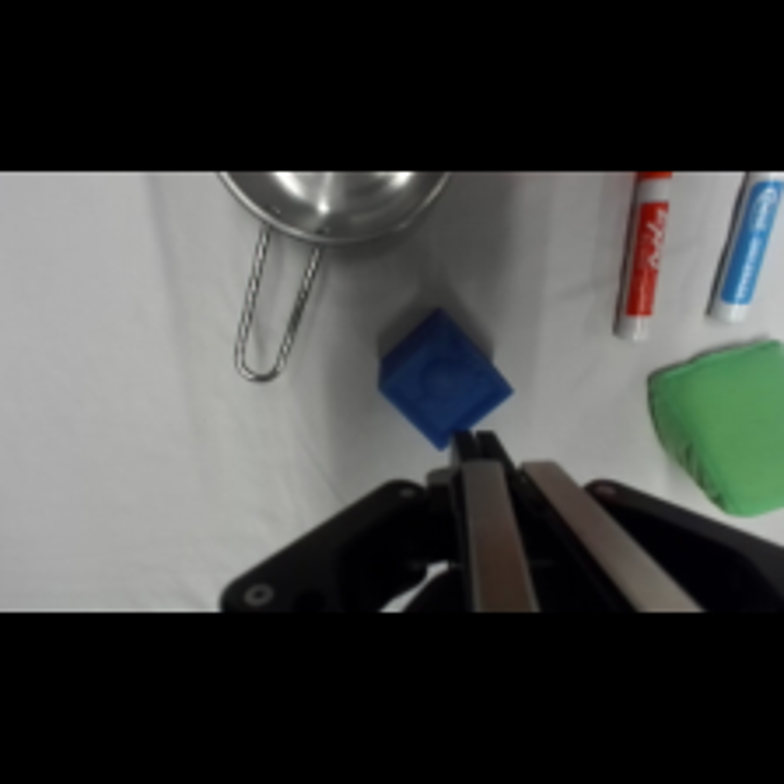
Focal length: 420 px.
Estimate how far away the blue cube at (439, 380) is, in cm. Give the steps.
True span ~ 5.8 cm
Edges: (403, 415), (477, 346)
Span in pixels = sqrt((477 - 403)**2 + (415 - 346)**2) = 101 px
Depth = focal length * true span / span in pixels = 420 * 5.8 / 101 = 24.1 cm
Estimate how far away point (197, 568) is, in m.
0.34
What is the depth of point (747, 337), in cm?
28.9
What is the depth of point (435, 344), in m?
0.24
